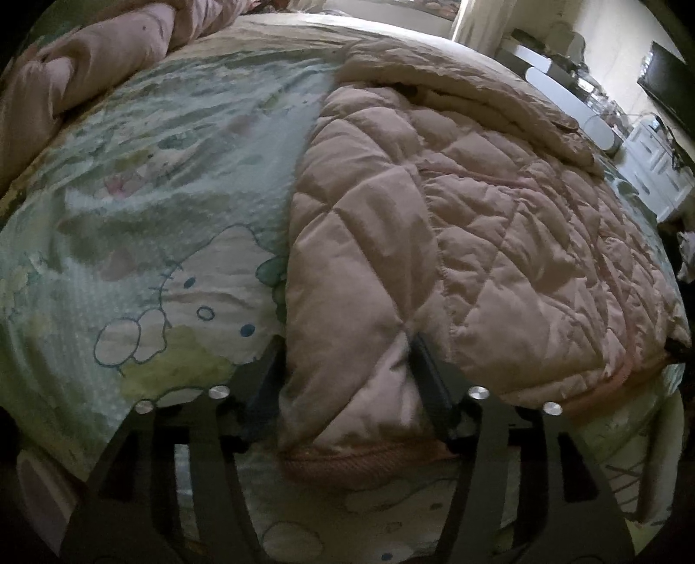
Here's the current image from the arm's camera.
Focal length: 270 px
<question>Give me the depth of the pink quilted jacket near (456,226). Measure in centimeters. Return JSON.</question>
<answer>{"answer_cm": 15.3}</answer>
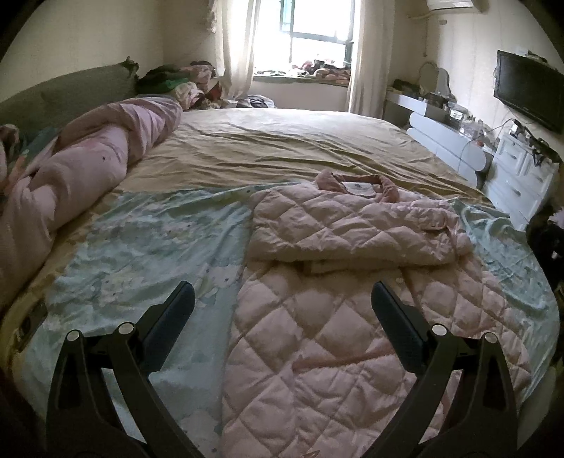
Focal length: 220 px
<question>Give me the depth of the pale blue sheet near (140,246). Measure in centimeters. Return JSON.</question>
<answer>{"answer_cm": 40.8}</answer>
